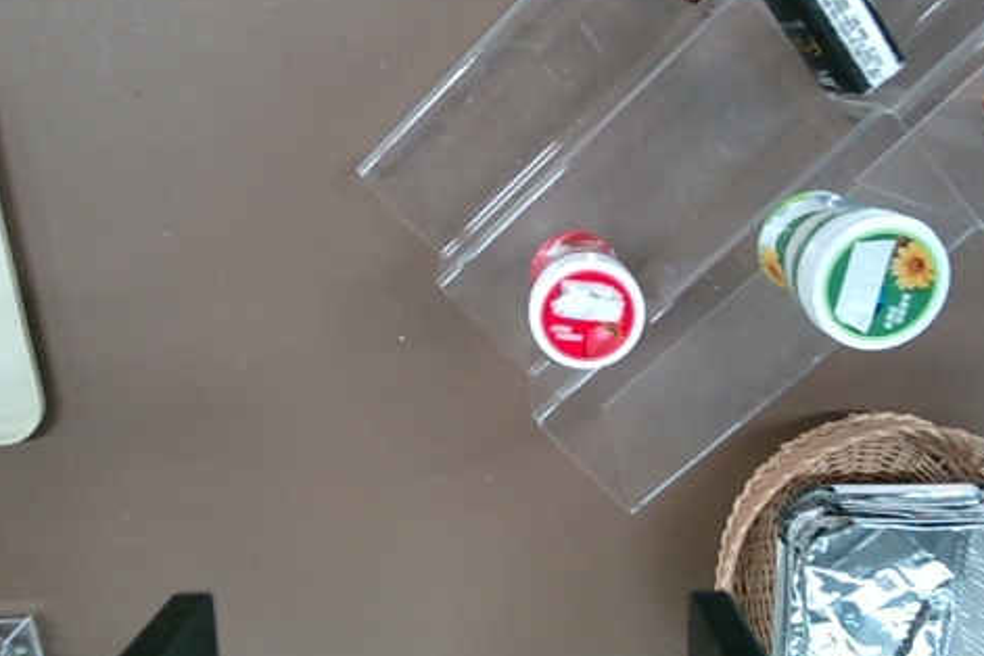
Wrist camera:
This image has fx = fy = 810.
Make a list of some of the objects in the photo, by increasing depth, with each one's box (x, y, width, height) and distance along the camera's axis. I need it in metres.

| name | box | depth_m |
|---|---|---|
| white tub green label | [827, 232, 113, 106] | 0.315 |
| white tub green label | [758, 190, 84, 98] | 0.372 |

